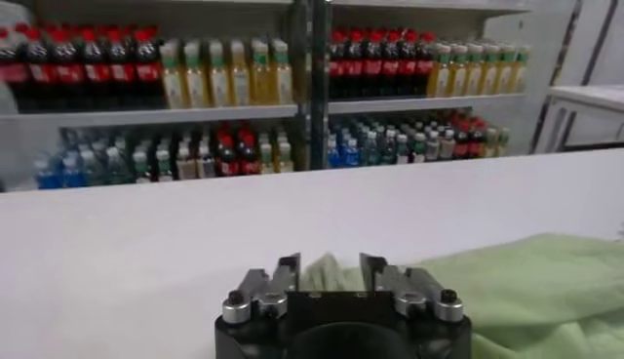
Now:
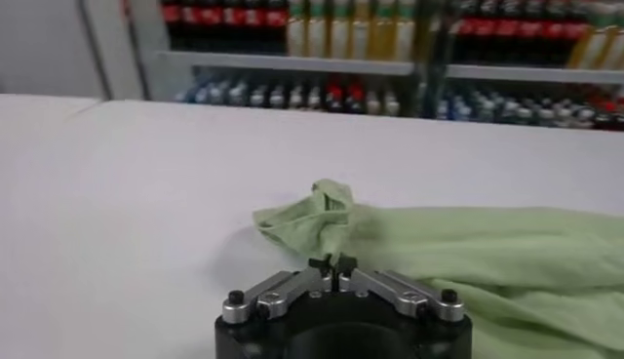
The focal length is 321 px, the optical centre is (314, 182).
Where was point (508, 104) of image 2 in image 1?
[389, 132]
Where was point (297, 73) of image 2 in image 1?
[183, 124]
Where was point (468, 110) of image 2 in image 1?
[355, 142]
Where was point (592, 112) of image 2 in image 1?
[454, 131]
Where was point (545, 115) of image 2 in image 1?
[420, 138]
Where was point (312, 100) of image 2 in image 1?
[202, 151]
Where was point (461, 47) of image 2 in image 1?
[338, 86]
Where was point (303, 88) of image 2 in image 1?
[192, 138]
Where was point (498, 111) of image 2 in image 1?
[381, 139]
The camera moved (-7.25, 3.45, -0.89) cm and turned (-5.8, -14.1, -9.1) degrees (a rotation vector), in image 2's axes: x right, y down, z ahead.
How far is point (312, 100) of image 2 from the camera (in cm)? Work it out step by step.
Same point in image 1: (202, 151)
Lens distortion: small
Without the rotation = (202, 151) rotated by (5.8, 14.1, 9.1) degrees = (292, 109)
Parallax in x = 292 − 312 = -20 px
Pixels from centre = 292 − 314 = -22 px
Depth = (focal length × move right − pixels from centre × move ahead) ÷ parallax = (321 × (-7.25) − (-22) × (-0.89)) ÷ (-20) = (-2327.25 − 19.58) ÷ (-20) = -2346.83 ÷ (-20) = 117.3 cm
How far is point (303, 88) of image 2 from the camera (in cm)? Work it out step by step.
Same point in image 1: (192, 138)
Lens distortion: small
Without the rotation = (192, 138) rotated by (5.8, 14.1, 9.1) degrees = (285, 96)
Parallax in x = 285 − 303 = -18 px
Pixels from centre = 285 − 314 = -29 px
Depth = (focal length × move right − pixels from centre × move ahead) ÷ parallax = (321 × (-7.25) − (-29) × (-0.89)) ÷ (-18) = (-2327.25 − 25.81) ÷ (-18) = -2353.06 ÷ (-18) = 130.7 cm
